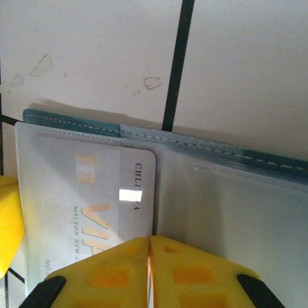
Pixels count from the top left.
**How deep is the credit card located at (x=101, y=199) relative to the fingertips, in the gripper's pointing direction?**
Still 1 centimetre.

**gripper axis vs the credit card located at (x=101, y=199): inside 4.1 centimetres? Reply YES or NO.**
YES

